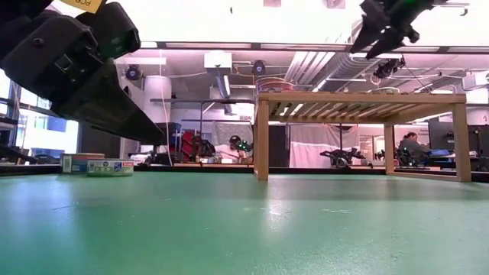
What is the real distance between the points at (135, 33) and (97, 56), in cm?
4.4
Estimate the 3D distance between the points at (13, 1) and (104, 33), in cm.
8.0
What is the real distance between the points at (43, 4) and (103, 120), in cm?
17.5
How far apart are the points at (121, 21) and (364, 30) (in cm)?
46.1
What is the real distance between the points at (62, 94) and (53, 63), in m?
0.06
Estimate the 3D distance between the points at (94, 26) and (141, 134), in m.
0.11
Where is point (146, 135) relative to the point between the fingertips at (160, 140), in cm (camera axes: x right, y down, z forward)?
-0.5, -0.5, -2.6
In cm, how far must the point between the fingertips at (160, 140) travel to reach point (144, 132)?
2.9
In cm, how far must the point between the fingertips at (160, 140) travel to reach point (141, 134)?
3.0
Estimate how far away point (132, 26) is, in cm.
24.0
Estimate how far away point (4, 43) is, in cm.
20.5
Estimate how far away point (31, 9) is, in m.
0.27
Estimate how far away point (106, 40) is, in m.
0.24
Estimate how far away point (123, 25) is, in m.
0.23
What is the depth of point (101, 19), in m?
0.23
